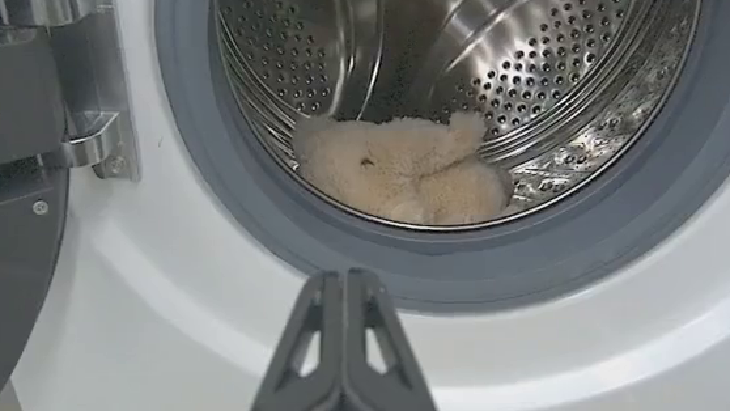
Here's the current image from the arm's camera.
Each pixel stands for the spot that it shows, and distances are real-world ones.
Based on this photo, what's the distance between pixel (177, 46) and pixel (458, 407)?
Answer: 30.7 cm
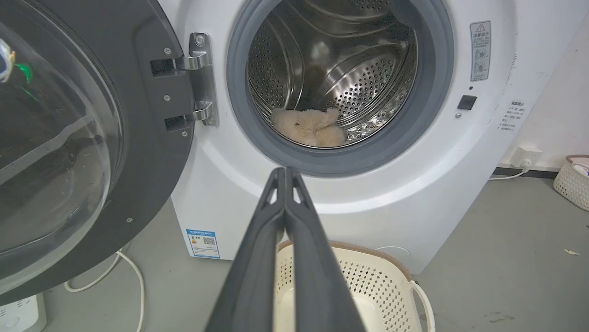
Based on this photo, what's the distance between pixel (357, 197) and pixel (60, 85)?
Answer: 45.4 cm
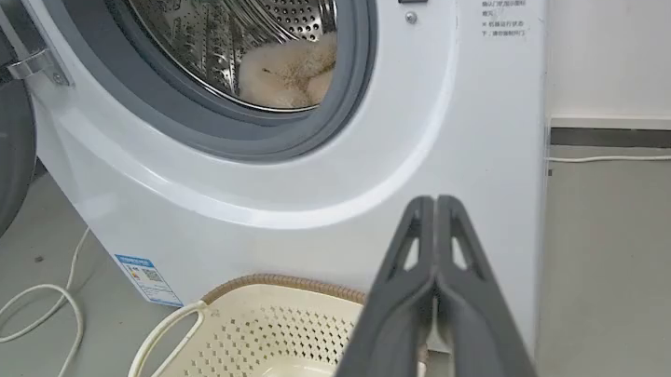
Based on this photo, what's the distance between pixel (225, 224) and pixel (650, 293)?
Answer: 59.2 cm
